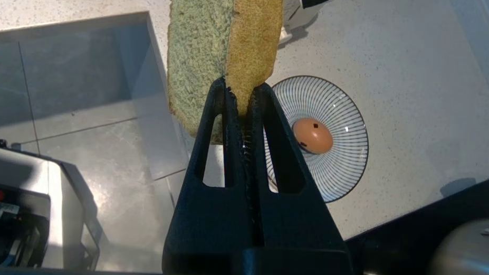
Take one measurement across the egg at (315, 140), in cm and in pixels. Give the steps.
Physical span ~ 5.3 cm
Edge pixels: (304, 118), (322, 153)
Span in the image = sqrt((322 - 304)**2 + (153 - 118)**2) = 39 px
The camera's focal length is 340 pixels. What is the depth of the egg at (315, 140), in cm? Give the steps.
Depth = focal length * physical span / span in the image = 340 * 5.3 / 39 = 46.2 cm
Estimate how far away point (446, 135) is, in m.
0.584
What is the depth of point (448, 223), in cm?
54.3
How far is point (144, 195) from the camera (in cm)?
125.5
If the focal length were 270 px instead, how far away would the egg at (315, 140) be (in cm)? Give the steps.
Depth = focal length * physical span / span in the image = 270 * 5.3 / 39 = 36.7 cm
